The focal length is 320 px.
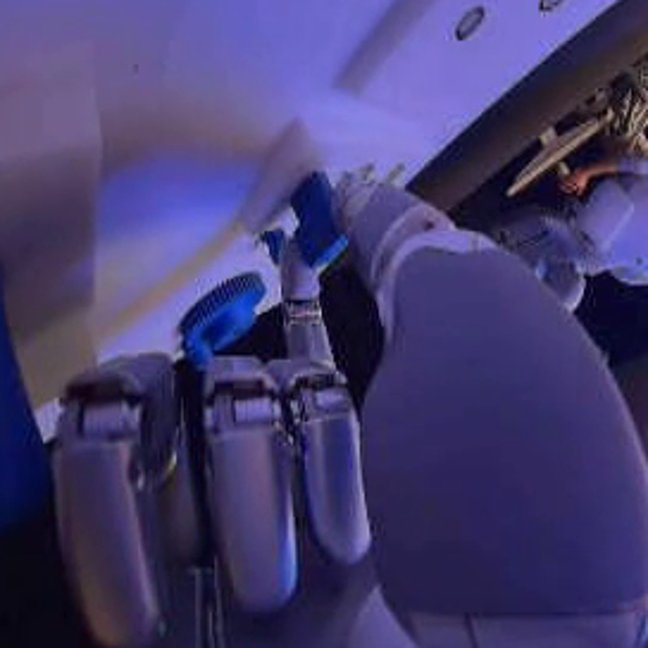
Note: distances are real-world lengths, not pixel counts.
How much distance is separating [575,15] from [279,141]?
0.17 m

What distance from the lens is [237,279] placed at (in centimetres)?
19.6

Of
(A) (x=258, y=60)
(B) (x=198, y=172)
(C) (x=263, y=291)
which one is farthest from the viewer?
(C) (x=263, y=291)

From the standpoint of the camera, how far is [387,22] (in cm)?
7.8

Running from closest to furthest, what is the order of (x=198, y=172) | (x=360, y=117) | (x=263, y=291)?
(x=198, y=172) → (x=360, y=117) → (x=263, y=291)

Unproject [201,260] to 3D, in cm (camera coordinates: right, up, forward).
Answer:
(-5.9, 2.4, 14.9)

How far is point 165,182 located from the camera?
8.7cm

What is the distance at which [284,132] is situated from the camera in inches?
4.05

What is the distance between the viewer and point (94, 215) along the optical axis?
7.5cm

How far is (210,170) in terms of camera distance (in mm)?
97

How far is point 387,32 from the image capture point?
0.268 ft

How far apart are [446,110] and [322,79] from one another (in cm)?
10.3

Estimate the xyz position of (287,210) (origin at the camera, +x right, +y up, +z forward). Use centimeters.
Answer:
(-1.8, 4.3, 15.0)

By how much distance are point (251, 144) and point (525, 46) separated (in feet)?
0.49

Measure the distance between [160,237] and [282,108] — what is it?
0.06 meters

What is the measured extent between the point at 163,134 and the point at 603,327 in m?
3.24

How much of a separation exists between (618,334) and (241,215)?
10.475ft

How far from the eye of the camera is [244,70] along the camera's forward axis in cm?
7.0

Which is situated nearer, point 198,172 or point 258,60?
point 258,60

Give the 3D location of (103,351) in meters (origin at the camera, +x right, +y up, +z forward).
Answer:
(-0.118, -0.011, 0.151)

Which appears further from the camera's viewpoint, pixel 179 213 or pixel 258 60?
pixel 179 213

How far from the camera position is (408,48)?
0.304ft

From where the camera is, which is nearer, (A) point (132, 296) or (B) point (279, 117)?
(B) point (279, 117)
